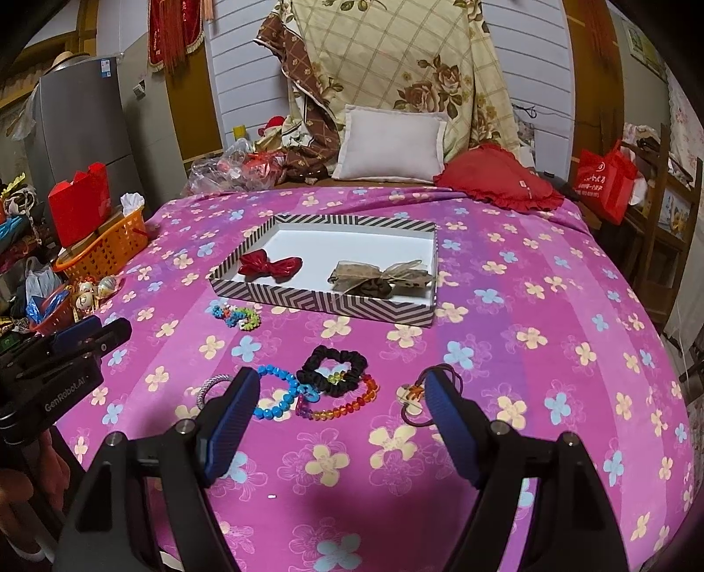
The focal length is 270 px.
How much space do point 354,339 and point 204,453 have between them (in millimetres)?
257

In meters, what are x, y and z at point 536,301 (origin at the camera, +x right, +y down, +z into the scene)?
(0.292, 0.000, 0.322)

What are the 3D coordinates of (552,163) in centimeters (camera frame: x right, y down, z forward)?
(97.9, -63.2, 82.2)

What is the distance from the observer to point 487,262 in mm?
405

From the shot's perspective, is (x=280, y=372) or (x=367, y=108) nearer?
(x=280, y=372)

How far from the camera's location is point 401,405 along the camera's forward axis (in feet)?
0.792

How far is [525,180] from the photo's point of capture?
56.4 centimetres

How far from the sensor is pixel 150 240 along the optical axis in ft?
2.171

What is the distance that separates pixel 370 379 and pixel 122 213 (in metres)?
0.765

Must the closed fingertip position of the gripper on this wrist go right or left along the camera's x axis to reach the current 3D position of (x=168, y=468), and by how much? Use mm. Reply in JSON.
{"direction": "left", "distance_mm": 48}

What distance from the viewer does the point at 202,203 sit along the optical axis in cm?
85.1

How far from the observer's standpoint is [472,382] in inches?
9.77

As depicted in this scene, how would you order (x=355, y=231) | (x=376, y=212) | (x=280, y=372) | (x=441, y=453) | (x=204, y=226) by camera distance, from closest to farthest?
1. (x=441, y=453)
2. (x=280, y=372)
3. (x=355, y=231)
4. (x=376, y=212)
5. (x=204, y=226)

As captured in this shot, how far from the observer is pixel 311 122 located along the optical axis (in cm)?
89.3

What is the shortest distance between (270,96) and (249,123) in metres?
0.189

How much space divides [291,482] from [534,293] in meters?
0.406

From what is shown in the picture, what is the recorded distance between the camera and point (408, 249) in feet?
1.470

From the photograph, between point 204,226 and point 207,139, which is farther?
point 207,139

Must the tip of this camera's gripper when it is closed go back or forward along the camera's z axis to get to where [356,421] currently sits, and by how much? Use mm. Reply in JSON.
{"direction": "forward", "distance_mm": 105}

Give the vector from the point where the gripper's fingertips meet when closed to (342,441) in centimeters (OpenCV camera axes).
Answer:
(0.1, 9.1, 9.1)

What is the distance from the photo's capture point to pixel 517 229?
491mm

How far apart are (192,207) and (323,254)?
2.185 feet

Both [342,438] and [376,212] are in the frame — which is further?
[376,212]

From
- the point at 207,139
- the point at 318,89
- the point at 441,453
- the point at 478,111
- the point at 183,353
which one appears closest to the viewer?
the point at 441,453

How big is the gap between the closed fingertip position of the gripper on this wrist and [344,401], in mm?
138

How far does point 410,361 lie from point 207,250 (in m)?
0.466

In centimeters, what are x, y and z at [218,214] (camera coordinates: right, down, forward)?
(-36.6, -25.8, 72.2)
